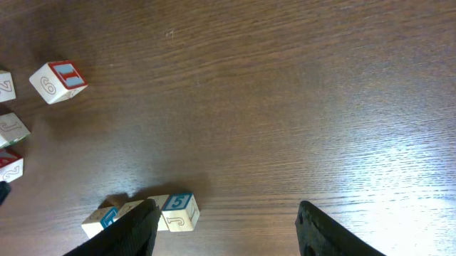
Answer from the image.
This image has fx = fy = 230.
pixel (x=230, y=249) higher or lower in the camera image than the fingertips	Lower.
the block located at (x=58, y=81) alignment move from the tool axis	16 centimetres left, 2 centimetres up.
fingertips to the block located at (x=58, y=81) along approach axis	14 centimetres.
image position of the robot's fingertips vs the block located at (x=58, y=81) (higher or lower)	Lower.
